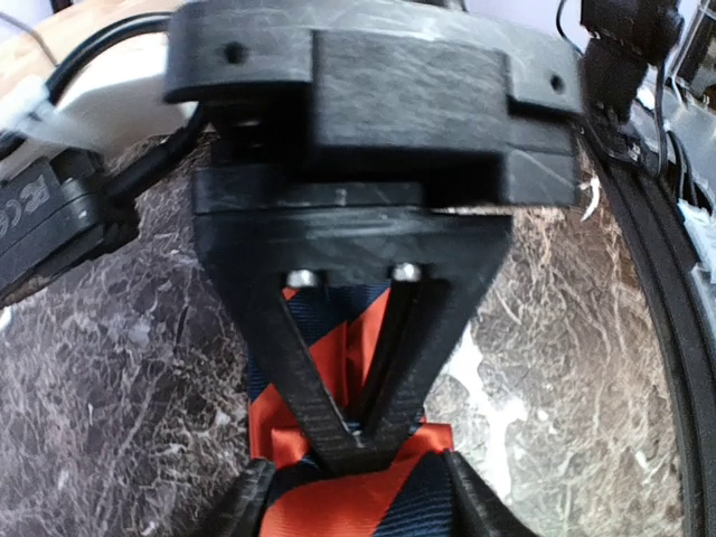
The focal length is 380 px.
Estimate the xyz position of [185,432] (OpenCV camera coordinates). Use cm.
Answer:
(-5.8, 5.8, 12.0)

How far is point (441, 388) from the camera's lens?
13.7 cm

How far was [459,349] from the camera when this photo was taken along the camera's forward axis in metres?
0.147

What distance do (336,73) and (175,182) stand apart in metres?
0.182

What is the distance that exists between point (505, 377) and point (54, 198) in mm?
157

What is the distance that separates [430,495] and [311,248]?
0.056 m

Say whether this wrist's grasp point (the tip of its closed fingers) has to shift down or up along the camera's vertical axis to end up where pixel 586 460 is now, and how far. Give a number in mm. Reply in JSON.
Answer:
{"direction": "down", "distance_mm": 21}

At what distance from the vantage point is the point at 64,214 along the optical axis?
0.065 metres

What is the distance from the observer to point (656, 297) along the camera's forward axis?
0.556ft

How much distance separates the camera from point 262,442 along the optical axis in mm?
111

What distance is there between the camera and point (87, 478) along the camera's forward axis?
0.103 metres

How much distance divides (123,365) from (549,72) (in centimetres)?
16.2

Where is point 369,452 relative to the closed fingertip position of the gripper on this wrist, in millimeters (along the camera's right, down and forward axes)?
(3, -5, 2)

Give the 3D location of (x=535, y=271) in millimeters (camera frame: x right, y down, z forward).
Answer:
(92, 1, 174)

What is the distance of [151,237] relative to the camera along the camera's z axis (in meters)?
0.171

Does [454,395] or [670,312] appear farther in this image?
[670,312]

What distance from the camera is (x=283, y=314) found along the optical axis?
0.237ft

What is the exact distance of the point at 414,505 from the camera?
6.7 centimetres

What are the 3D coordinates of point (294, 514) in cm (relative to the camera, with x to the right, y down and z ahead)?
(-1.1, 5.2, 7.0)

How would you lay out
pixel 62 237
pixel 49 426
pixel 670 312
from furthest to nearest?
pixel 670 312 > pixel 49 426 > pixel 62 237

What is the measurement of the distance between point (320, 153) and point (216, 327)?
4.60 inches

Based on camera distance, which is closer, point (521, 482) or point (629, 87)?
point (521, 482)

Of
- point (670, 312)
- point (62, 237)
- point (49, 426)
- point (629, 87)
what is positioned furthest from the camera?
point (629, 87)

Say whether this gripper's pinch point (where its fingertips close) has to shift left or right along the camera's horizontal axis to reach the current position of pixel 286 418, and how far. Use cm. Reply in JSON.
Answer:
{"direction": "left", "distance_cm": 2.1}

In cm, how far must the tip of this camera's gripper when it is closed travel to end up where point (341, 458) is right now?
0.6

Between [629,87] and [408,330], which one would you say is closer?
[408,330]

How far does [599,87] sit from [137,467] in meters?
0.407
